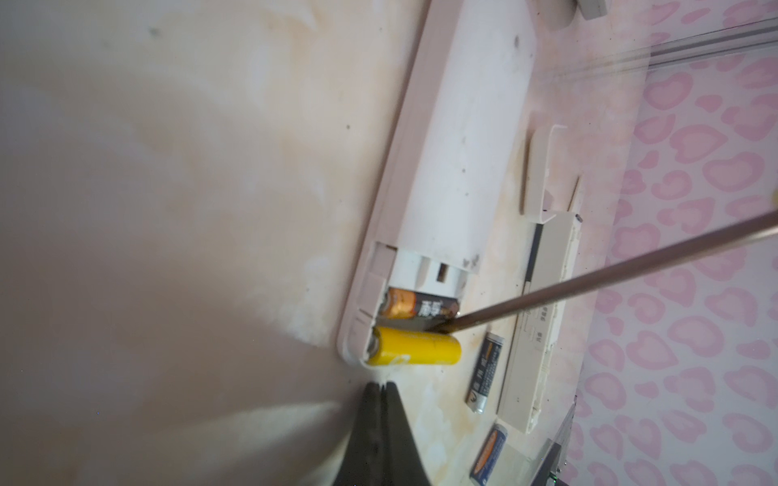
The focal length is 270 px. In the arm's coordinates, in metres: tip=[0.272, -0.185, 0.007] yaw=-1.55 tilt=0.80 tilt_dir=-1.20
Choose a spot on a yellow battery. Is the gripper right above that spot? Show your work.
Yellow battery: pixel (414, 347)
Spot straight below the gripper: (369, 394)
Gap right in the image ≈ 0.007 m
Gap up in the image ≈ 0.020 m
Image right, in the arm's axes = (cos(yaw), sin(yaw)) = (cos(-1.55), sin(-1.55)) = (0.021, -1.000)
Image up, in the arm's axes = (-sin(yaw), cos(yaw)) = (1.000, 0.021)
Move = gap right × image right + gap up × image up = 0.007 × (0.021, -1.000) + 0.020 × (1.000, 0.021) = (0.020, -0.007) m
Goal = tip + move = (0.272, -0.185) + (0.020, -0.007) = (0.292, -0.192) m
Distance to move = √(0.020² + (-0.007)²) = 0.021 m
Lined up (within 0.02 m)? 0.021 ≥ 0.02, so no
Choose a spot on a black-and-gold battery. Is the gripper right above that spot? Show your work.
Black-and-gold battery: pixel (420, 307)
Spot straight below the gripper: (369, 394)
Gap right in the image ≈ 0.010 m
Gap up in the image ≈ 0.033 m
Image right, in the arm's axes = (cos(yaw), sin(yaw)) = (cos(-1.55), sin(-1.55)) = (0.021, -1.000)
Image up, in the arm's axes = (-sin(yaw), cos(yaw)) = (1.000, 0.021)
Move = gap right × image right + gap up × image up = 0.010 × (0.021, -1.000) + 0.033 × (1.000, 0.021) = (0.033, -0.009) m
Goal = tip + move = (0.272, -0.185) + (0.033, -0.009) = (0.305, -0.194) m
Distance to move = √(0.033² + (-0.009)²) = 0.034 m
Lined up (within 0.02 m)? 0.034 ≥ 0.02, so no
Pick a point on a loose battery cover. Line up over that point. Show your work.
Loose battery cover: pixel (541, 172)
Spot straight below the gripper: (369, 394)
Gap right in the image ≈ 0.126 m
Gap up in the image ≈ 0.074 m
Image right, in the arm's axes = (cos(yaw), sin(yaw)) = (cos(-1.55), sin(-1.55)) = (0.021, -1.000)
Image up, in the arm's axes = (-sin(yaw), cos(yaw)) = (1.000, 0.021)
Move = gap right × image right + gap up × image up = 0.126 × (0.021, -1.000) + 0.074 × (1.000, 0.021) = (0.077, -0.124) m
Goal = tip + move = (0.272, -0.185) + (0.077, -0.124) = (0.349, -0.309) m
Distance to move = √(0.077² + (-0.124)²) = 0.146 m
Lined up to begin with (within 0.02 m)? 0.146 ≥ 0.02, so no
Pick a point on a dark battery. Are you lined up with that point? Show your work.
Dark battery: pixel (484, 372)
Spot straight below the gripper: (369, 394)
Gap right in the image ≈ 0.087 m
Gap up in the image ≈ -0.034 m (as if seen from straight overhead; perspective puts the point's pixel above the landing spot)
Image right, in the arm's axes = (cos(yaw), sin(yaw)) = (cos(-1.55), sin(-1.55)) = (0.021, -1.000)
Image up, in the arm's axes = (-sin(yaw), cos(yaw)) = (1.000, 0.021)
Move = gap right × image right + gap up × image up = 0.087 × (0.021, -1.000) + (-0.034) × (1.000, 0.021) = (-0.032, -0.088) m
Goal = tip + move = (0.272, -0.185) + (-0.032, -0.088) = (0.240, -0.273) m
Distance to move = √((-0.032)² + (-0.088)²) = 0.094 m
Lined up (within 0.02 m)? 0.094 ≥ 0.02, so no
